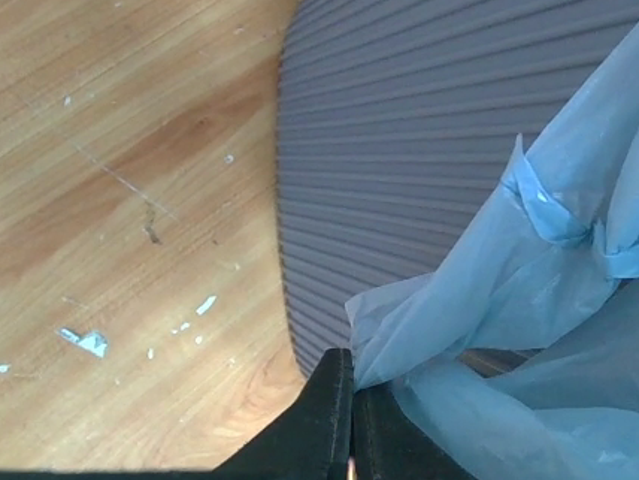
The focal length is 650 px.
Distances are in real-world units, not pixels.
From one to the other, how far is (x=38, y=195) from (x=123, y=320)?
1.98 inches

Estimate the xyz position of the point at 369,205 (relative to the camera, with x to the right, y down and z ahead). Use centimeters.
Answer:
(1.5, -1.0, 19.4)

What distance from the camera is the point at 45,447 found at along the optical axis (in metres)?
0.22

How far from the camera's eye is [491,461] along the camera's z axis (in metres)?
0.11

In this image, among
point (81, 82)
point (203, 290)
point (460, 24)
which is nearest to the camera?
point (460, 24)

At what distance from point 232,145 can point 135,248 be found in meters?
0.05

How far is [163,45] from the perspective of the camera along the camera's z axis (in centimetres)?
22.6

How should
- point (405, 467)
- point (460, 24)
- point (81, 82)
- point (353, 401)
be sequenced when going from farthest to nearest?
point (81, 82) > point (460, 24) > point (353, 401) > point (405, 467)

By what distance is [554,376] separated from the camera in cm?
13.4

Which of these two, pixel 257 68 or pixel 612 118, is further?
pixel 257 68

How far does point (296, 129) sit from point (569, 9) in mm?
118

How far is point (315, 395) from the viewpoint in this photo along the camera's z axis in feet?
0.37

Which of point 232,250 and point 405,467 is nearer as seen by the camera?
point 405,467

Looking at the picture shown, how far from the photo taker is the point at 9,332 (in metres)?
0.21

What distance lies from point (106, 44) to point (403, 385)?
0.16 meters

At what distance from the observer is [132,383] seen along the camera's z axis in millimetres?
232

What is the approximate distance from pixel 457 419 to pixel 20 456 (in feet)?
0.55

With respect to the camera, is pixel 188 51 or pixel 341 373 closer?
pixel 341 373

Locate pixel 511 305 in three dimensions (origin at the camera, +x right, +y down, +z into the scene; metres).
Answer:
(0.039, 0.013, 0.129)

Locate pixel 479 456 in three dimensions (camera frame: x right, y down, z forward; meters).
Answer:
(0.028, 0.038, 0.110)

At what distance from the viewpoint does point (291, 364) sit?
260mm

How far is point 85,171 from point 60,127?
1.5 cm

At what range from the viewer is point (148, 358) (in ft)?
0.77
